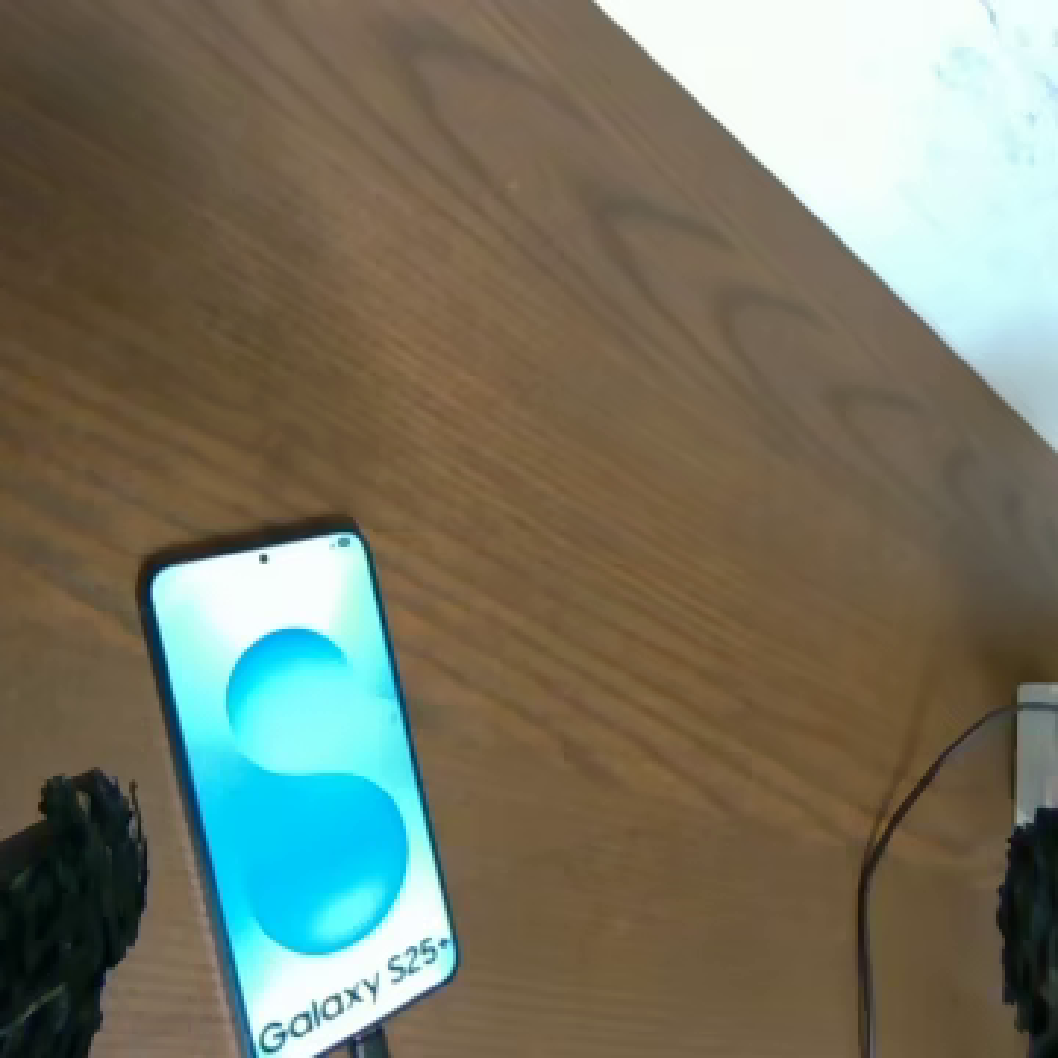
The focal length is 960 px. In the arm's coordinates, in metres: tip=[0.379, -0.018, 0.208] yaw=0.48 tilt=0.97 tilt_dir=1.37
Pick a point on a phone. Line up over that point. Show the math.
Phone: pixel (260, 603)
Spot straight below the gripper: (4, 795)
Gap right in the picture ≈ 0.061 m
Gap up in the picture ≈ 0.057 m
Picture right, in the arm's axes = (cos(yaw), sin(yaw)) = (cos(0.48), sin(0.48)) = (0.887, 0.462)
Picture up, in the arm's axes = (-sin(yaw), cos(yaw)) = (-0.462, 0.887)
Move = gap right × picture right + gap up × picture up = 0.061 × (0.887, 0.462) + 0.057 × (-0.462, 0.887) = (0.028, 0.079) m
New position = tip + move = (0.379, -0.018) + (0.028, 0.079) = (0.407, 0.061) m
Length of the move = √(0.028² + 0.079²) = 0.084 m
Lined up already (within 0.02 m)? 0.084 ≥ 0.02, so no
